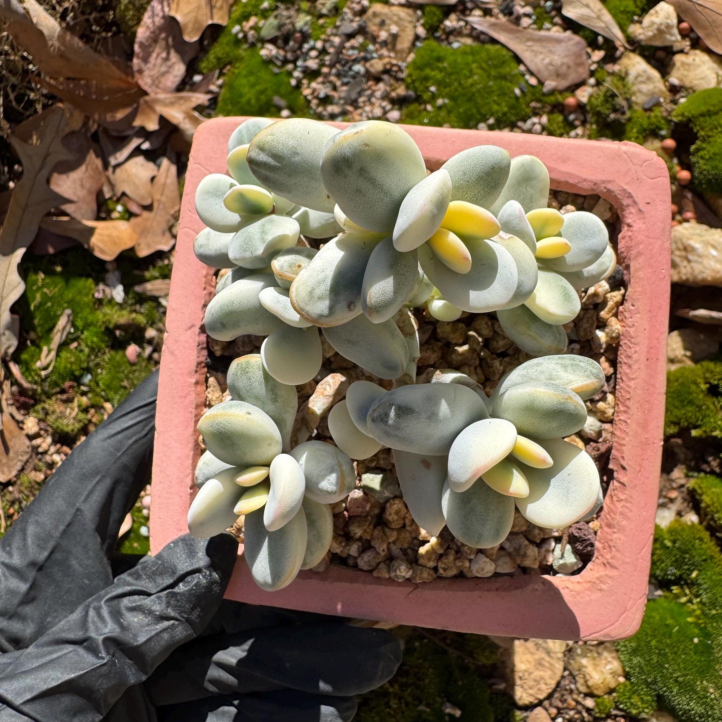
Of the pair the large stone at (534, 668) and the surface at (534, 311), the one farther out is the large stone at (534, 668).
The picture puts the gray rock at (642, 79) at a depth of 32.4cm.
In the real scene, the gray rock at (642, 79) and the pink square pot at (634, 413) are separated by 13.1cm, point to point.
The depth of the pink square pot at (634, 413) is 25.0cm.
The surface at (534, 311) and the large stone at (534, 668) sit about 15.4cm from each other.
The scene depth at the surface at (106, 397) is 35.0cm.
